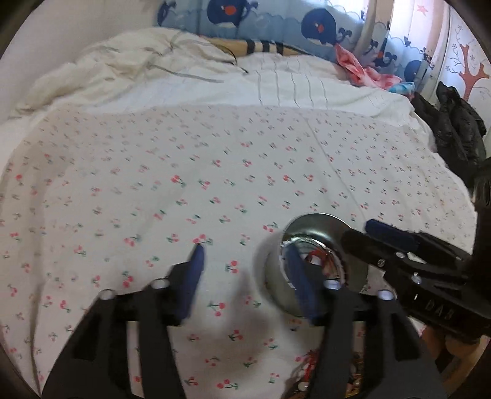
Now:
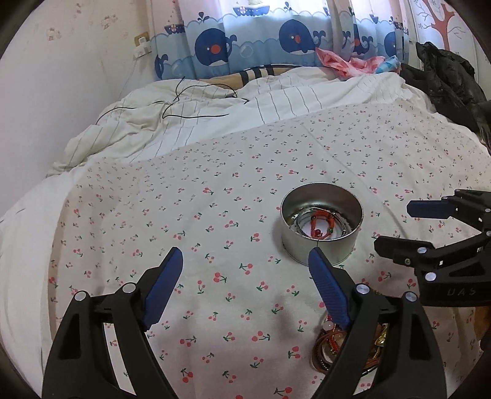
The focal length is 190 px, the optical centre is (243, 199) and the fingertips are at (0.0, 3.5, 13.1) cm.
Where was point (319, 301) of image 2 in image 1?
[296, 356]
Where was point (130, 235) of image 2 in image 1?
[74, 221]
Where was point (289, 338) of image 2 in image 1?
[258, 389]
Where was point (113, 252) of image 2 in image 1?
[54, 240]
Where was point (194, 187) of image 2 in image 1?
[161, 168]
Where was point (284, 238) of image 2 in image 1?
[268, 274]
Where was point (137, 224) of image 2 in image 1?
[83, 207]
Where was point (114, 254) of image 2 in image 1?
[54, 244]
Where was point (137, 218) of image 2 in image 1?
[85, 197]
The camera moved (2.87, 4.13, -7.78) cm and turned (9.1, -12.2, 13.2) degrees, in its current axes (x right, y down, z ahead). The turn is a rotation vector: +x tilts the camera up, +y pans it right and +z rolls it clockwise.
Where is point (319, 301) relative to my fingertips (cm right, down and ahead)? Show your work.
Same point in image 1: (296, 356)
Lens distortion: too large to triangulate
Estimated depth ≈ 16.6 cm
Right of the camera ≈ 7.9 cm
Down from the camera ≈ 10.6 cm
Offset = (right, down, depth) - fingertips = (7.9, 10.6, 16.6) - (0.0, 3.5, 13.1) = (7.9, 7.1, 3.5) cm
Between the fingers? no
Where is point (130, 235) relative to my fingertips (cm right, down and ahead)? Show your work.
Same point in image 1: (74, 221)
Lens distortion: too large to triangulate
Estimated depth ≈ 27.7 cm
Right of the camera ≈ -19.4 cm
Down from the camera ≈ 6.2 cm
Offset = (right, down, depth) - fingertips = (-19.4, 6.2, 27.7) - (0.0, 3.5, 13.1) = (-19.4, 2.7, 14.6) cm
Between the fingers? no
